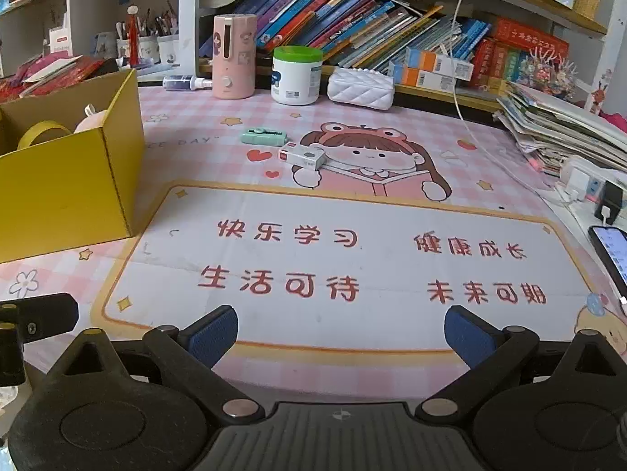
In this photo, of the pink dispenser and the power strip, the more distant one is the pink dispenser.
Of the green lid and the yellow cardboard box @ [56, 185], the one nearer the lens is the yellow cardboard box.
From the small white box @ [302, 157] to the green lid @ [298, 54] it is 245 mm.
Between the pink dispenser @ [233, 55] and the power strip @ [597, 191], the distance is 698 mm.
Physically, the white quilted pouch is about 126 mm in length.
